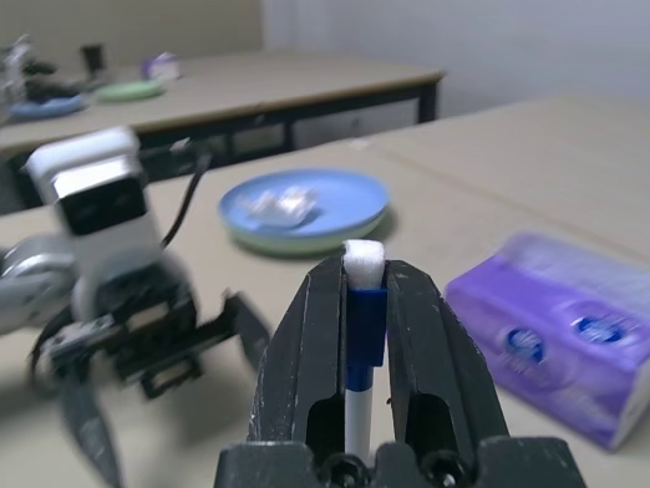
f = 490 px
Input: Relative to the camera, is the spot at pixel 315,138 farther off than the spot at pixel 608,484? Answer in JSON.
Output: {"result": true}
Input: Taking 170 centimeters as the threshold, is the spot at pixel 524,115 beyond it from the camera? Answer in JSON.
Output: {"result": false}
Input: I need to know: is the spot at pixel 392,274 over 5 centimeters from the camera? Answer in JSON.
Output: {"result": true}
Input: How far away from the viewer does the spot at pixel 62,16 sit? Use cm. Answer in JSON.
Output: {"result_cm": 208.0}
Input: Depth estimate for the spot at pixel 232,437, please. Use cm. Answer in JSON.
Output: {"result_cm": 30.7}
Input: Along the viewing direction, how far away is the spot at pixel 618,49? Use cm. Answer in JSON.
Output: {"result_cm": 120.5}
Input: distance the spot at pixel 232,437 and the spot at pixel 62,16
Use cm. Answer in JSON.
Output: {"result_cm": 235.2}
